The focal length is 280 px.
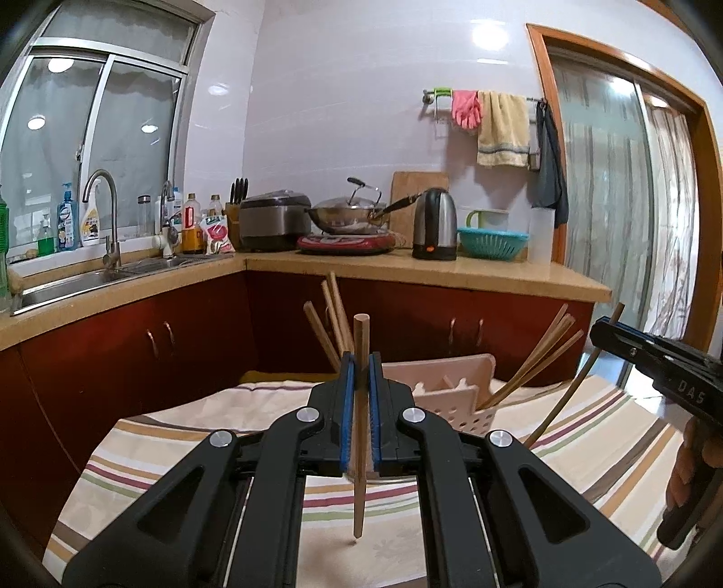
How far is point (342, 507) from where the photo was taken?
0.248 meters

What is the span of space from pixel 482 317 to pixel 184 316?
79.8cm

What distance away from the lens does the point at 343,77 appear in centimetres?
115.3

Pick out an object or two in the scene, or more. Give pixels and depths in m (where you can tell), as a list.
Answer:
- wok (347,212): 0.925 m
- rice cooker (271,221): 0.979 m
- wooden chopstick (360,452)
- sink (67,286)
- kettle (434,224): 0.797 m
- teal colander (492,242): 0.871 m

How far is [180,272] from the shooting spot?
25.02 inches

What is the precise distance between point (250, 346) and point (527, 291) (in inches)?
35.49

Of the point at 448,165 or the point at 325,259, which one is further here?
the point at 448,165

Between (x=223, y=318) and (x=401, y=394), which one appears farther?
(x=223, y=318)

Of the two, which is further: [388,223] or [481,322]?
[388,223]

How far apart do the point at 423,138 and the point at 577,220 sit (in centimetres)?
93.8

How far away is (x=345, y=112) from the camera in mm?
1203

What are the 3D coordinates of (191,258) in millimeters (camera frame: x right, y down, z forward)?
(-616, -121, 868)

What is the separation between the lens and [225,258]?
0.855 metres

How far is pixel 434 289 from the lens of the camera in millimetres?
692

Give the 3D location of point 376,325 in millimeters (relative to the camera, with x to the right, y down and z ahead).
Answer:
(40, 93, 773)

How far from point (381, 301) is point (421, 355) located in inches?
7.33

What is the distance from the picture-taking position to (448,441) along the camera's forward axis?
0.063 meters

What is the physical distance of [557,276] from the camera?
665 mm
